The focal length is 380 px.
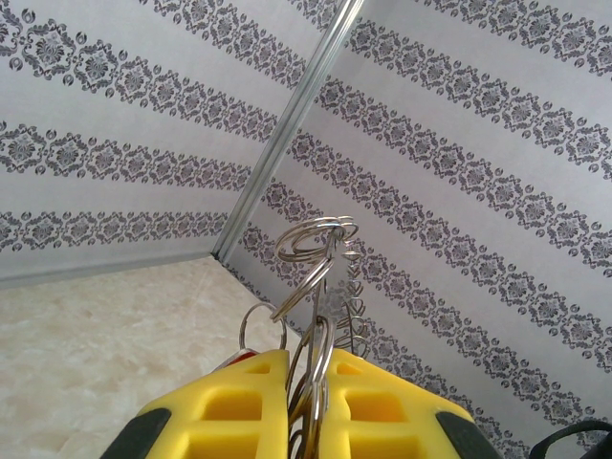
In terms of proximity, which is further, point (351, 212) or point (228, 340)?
point (351, 212)

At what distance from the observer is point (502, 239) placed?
69.9cm

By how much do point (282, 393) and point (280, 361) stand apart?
14 millimetres

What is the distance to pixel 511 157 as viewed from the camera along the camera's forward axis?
2.248 ft

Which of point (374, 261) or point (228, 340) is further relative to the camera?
point (374, 261)

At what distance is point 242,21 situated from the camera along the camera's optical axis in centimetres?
64.3

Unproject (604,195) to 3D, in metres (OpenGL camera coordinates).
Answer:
(0.511, 0.062, -0.622)

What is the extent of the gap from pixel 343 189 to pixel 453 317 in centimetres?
35.3

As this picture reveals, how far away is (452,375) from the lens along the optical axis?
0.75 meters

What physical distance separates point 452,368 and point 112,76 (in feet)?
2.59

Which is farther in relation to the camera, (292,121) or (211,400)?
(292,121)

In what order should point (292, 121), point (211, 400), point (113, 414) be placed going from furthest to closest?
point (292, 121)
point (113, 414)
point (211, 400)

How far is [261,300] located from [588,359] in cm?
66.0

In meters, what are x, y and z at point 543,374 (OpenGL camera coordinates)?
(0.444, -0.258, -0.676)

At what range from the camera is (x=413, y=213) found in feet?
2.55

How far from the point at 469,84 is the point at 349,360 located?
0.77 metres

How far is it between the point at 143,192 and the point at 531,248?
0.72 m

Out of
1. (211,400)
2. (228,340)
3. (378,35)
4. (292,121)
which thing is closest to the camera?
(211,400)

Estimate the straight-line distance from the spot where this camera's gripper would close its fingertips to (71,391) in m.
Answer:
0.49

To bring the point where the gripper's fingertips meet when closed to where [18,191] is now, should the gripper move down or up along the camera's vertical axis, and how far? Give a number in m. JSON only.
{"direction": "up", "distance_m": 0.092}

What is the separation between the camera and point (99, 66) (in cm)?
50.7

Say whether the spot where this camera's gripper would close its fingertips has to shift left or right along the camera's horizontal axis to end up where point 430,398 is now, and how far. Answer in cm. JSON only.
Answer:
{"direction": "right", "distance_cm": 2.3}

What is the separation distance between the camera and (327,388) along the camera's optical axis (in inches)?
2.80

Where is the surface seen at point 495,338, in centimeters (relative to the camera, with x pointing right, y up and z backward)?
(37.4, -20.3, -71.2)

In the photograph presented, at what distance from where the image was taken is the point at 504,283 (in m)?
0.70

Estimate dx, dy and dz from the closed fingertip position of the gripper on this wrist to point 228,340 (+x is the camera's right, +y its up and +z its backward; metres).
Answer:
(-0.133, -0.166, -0.602)

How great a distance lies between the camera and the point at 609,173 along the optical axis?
618mm
